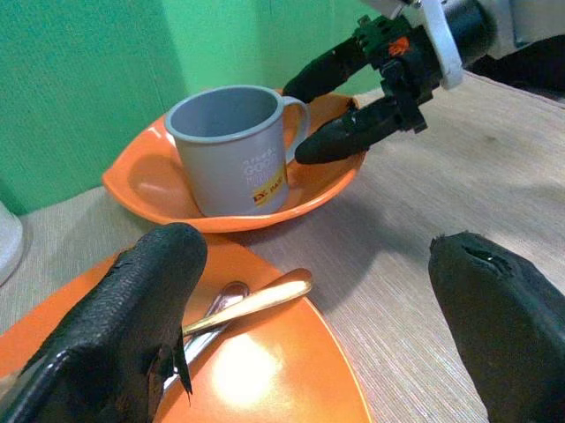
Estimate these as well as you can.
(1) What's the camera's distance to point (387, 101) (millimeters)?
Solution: About 215 millimeters
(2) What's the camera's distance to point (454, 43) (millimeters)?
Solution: About 194 millimeters
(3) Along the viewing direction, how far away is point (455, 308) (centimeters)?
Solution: About 8.7 centimeters
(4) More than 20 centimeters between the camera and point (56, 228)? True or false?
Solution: True
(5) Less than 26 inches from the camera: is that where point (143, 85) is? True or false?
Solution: True
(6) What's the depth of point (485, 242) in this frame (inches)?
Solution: About 3.4 inches
